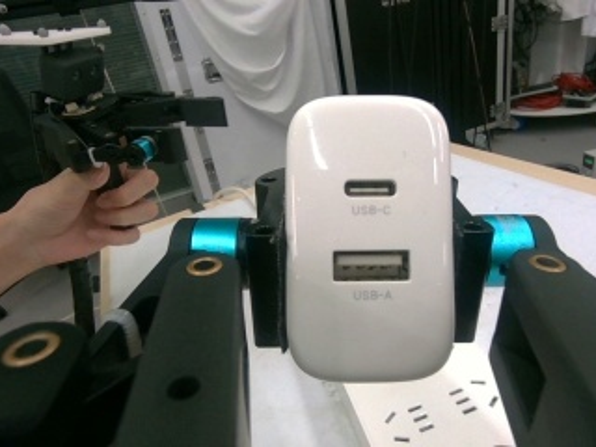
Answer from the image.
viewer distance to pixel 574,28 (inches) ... 100
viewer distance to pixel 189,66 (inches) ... 68
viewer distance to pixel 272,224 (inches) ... 3
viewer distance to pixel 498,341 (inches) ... 3
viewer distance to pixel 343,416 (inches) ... 10
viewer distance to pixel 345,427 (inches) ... 10
